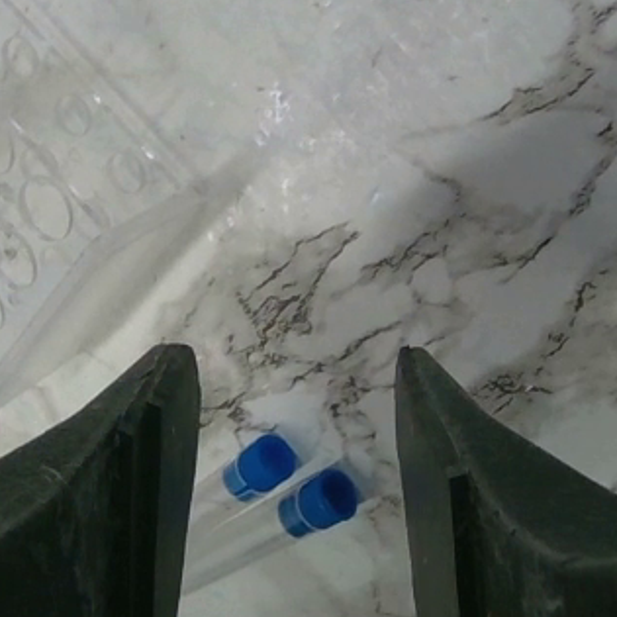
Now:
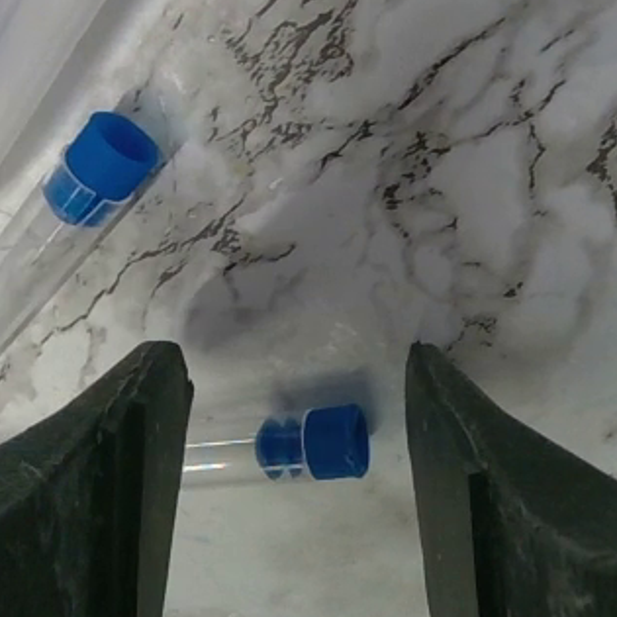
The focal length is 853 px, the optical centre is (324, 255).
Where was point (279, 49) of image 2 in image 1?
[268, 310]
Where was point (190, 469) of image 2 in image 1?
[211, 547]
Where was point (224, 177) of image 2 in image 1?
[235, 375]
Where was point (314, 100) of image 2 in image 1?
[288, 344]
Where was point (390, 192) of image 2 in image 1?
[334, 408]
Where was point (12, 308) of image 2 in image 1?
hidden
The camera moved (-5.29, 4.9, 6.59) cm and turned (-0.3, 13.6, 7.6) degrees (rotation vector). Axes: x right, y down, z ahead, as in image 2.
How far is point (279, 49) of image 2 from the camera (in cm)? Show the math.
Same point in image 1: (268, 310)
Lens distortion: small
Without the rotation = (268, 310) rotated by (0.3, -13.6, -7.6) degrees = (66, 329)
Shift in y = 329 - 49 = 280 px
Pixels from centre = 329 - 255 = 74 px
Depth = (focal length * move down - pixels from centre * move ahead) / shift = (853 * 4.9 - 74 * 6.59) / 280 = (4179.7 - 487.66) / 280 = 3692.04 / 280 = 13.2 cm
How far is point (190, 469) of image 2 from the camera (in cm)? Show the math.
Same point in image 1: (211, 547)
Lens distortion: small
Without the rotation = (211, 547) rotated by (0.3, -13.6, -7.6) degrees = (38, 585)
Shift in x = 38 - 190 = -152 px
Pixels from centre = 38 - 324 = -286 px
Depth = (focal length * move right - pixels from centre * move ahead) / shift = (853 * (-5.29) - (-286) * 6.59) / (-152) = (-4512.37 - (-1884.74)) / (-152) = -2627.63 / (-152) = 17.3 cm
